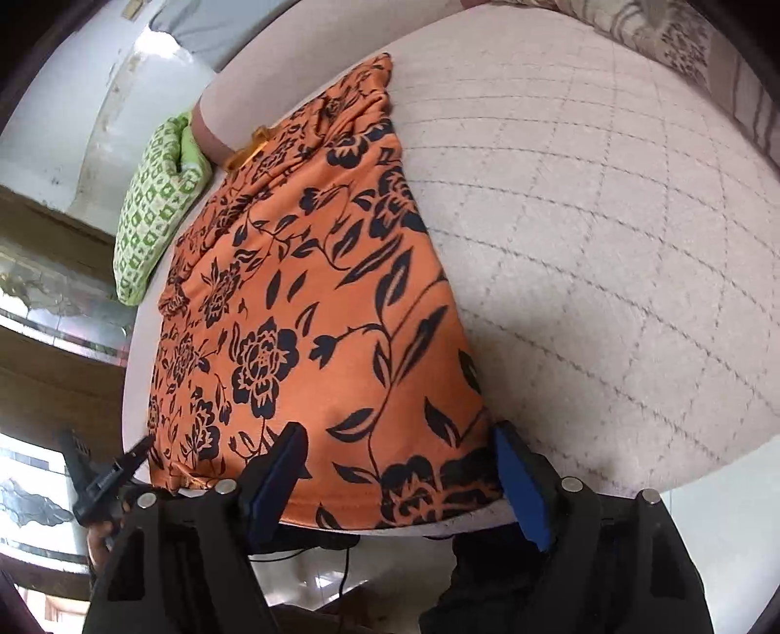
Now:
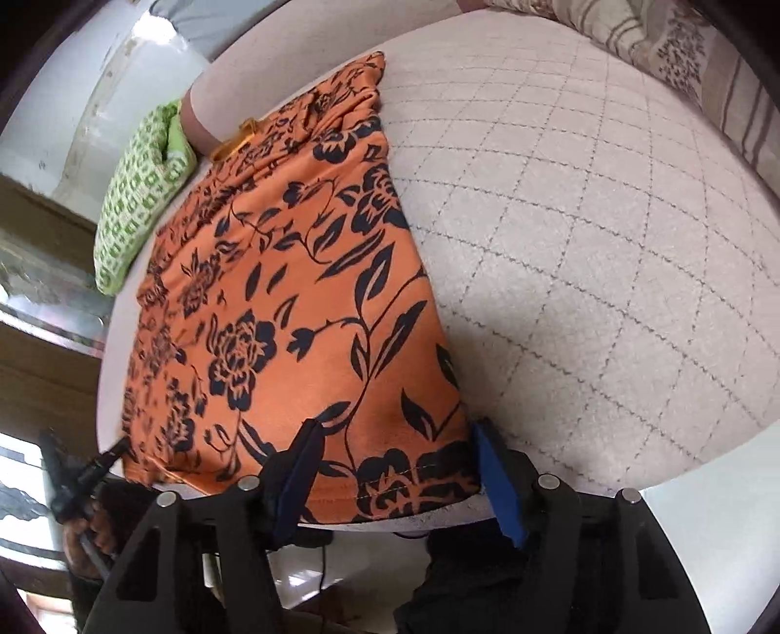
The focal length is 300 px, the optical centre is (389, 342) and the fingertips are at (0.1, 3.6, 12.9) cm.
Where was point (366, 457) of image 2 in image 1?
[390, 464]
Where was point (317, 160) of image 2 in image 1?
[331, 166]
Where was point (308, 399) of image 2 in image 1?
[331, 406]
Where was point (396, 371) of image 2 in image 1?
[418, 378]
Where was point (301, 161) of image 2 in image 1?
[315, 167]
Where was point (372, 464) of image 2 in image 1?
[396, 470]
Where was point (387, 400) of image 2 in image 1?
[410, 406]
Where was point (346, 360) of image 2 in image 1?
[368, 367]
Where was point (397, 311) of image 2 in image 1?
[418, 316]
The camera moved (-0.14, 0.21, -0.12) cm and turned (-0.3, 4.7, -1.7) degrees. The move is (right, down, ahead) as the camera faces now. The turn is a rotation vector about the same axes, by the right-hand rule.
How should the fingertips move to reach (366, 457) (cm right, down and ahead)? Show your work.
Match in image 1: (390, 464)
Lens distortion: small
Corrected for the turn = (390, 464) rotated by (0.3, -4.7, 1.7) degrees = (362, 462)
Parallax in y = 462 - 457 = 5 px, too small to triangulate
Depth: about 12.3 cm
Right of the camera: about -1.0 cm
Down from the camera: about 5.0 cm
From the fingertips = (right, down, depth) - fingertips = (-1.0, 5.0, 12.3) - (0.1, 3.6, 12.9) = (-1.1, 1.4, -0.6) cm
Between the fingers? maybe
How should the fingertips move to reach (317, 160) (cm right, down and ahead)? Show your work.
Match in image 1: (331, 166)
Lens distortion: too large to triangulate
Depth: about 21.1 cm
Right of the camera: about -6.0 cm
Down from the camera: about -15.2 cm
From the fingertips = (right, down, depth) - fingertips = (-6.0, -15.2, 21.1) - (0.1, 3.6, 12.9) = (-6.1, -18.8, 8.2) cm
Between the fingers? no
